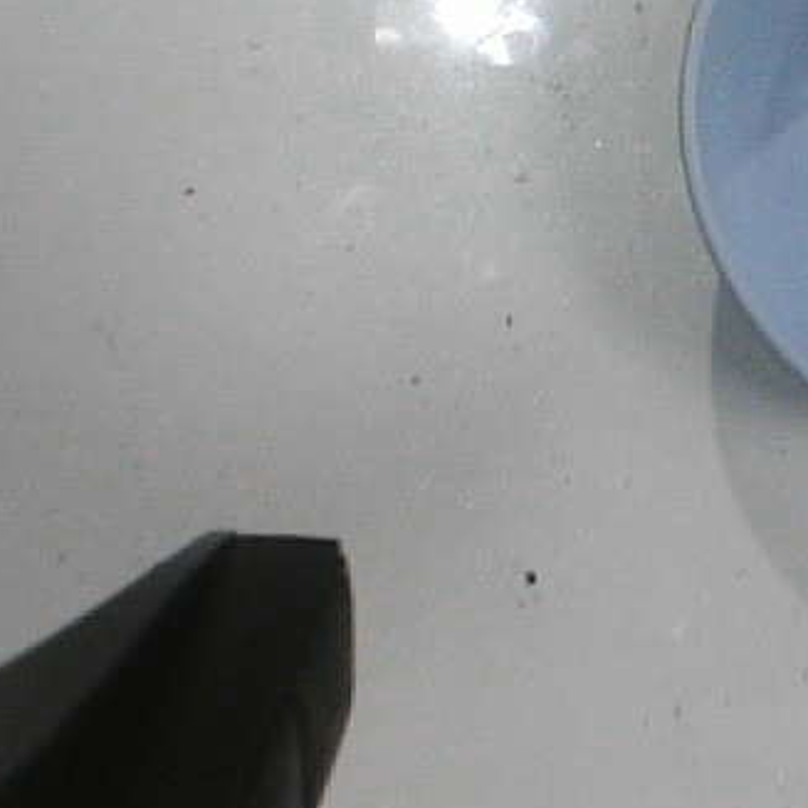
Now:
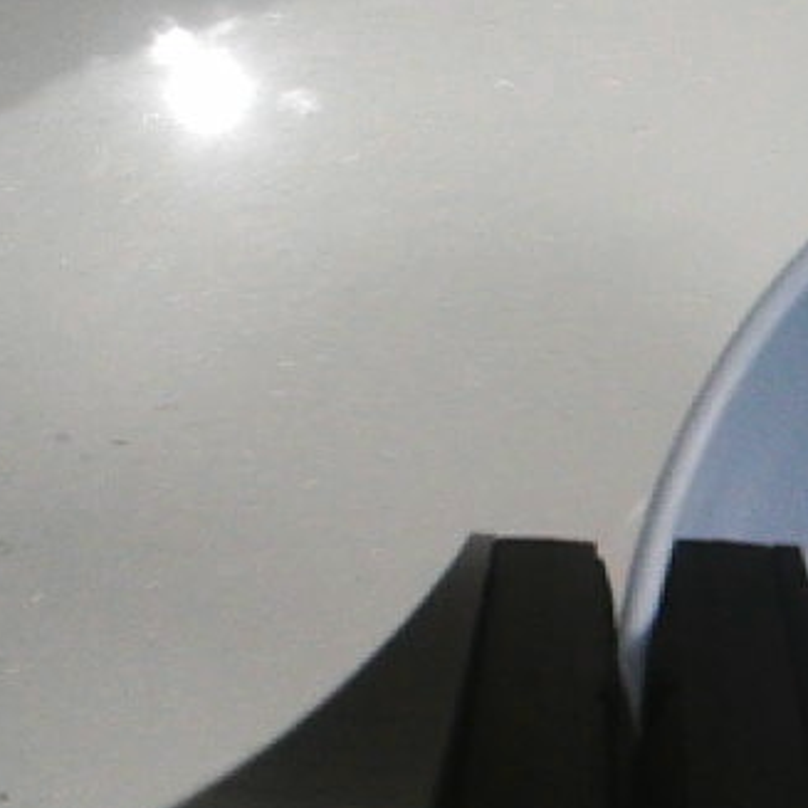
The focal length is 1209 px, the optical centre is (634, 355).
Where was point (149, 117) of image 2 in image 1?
out of view
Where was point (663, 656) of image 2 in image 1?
on the gripper
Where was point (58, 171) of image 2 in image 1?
out of view
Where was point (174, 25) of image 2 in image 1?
out of view
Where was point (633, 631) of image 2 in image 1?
on the gripper
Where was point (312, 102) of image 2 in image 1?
out of view
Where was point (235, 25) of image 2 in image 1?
out of view
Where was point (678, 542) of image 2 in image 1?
on the gripper
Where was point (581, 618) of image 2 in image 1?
on the gripper
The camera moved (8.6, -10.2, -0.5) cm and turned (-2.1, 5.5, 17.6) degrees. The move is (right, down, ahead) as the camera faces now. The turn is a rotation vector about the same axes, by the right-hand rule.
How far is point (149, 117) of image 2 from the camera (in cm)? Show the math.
Same point in image 1: out of view, so can't triangulate
Estimated depth ≈ 30.6 cm
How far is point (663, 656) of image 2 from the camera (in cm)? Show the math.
Same point in image 1: it moves with the camera, so can't triangulate
Estimated depth ≈ 9.7 cm
